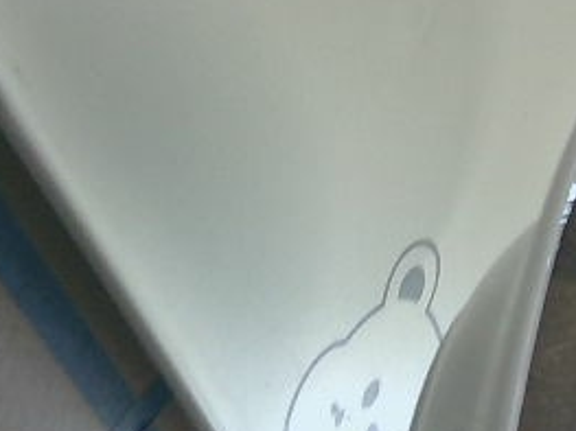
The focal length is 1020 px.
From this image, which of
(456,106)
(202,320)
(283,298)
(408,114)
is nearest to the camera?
(202,320)

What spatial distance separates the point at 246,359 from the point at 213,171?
0.196 ft

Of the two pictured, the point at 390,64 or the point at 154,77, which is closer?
the point at 154,77

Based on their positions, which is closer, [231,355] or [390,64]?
[231,355]

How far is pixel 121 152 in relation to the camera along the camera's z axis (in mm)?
226

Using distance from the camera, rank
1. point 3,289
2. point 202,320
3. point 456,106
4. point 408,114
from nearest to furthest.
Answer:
point 3,289 → point 202,320 → point 408,114 → point 456,106

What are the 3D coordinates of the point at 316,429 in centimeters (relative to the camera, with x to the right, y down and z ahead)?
(0.9, 6.7, 32.1)

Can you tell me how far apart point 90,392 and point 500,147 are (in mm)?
191

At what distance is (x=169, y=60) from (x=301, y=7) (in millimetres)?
47

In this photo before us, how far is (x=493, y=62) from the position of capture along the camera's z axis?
0.349 m

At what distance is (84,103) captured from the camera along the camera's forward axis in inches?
8.43

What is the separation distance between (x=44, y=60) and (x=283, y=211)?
92mm

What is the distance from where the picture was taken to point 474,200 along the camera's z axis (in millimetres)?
366

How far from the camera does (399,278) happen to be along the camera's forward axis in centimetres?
33.8

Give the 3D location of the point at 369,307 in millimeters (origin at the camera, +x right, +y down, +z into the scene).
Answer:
(26, 30, 327)

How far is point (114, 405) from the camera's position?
0.818 ft

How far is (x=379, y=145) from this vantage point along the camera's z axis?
12.08 inches

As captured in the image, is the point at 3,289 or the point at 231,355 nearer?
the point at 3,289

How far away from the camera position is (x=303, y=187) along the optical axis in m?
0.282

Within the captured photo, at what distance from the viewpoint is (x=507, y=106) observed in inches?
14.43

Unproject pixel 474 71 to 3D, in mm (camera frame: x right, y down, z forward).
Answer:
(63, -49, 341)

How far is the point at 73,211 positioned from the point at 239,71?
6.2 centimetres

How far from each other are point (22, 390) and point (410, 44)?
0.152 meters
